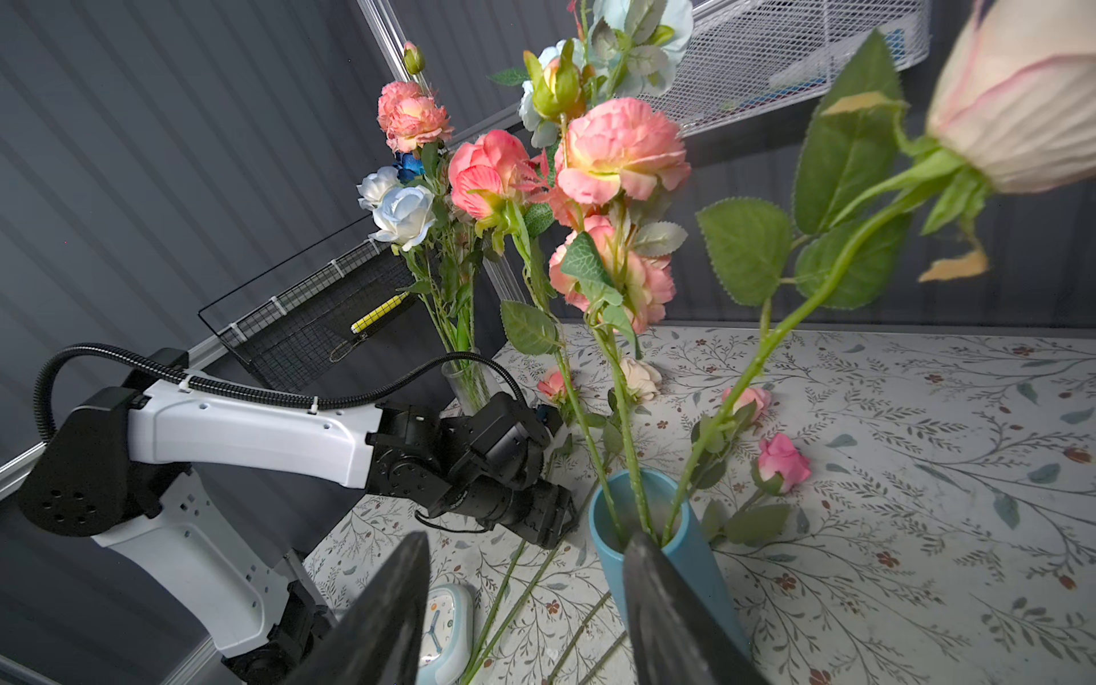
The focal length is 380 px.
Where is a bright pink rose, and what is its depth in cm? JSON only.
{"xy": [625, 148], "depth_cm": 18.9}
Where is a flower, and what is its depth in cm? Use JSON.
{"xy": [405, 217], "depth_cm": 42.4}
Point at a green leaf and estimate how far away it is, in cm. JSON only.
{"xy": [744, 224], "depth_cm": 14.2}
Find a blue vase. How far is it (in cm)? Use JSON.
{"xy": [690, 555], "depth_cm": 25.0}
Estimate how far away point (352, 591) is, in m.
0.602
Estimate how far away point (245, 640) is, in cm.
40.0
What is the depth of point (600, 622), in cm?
42.3
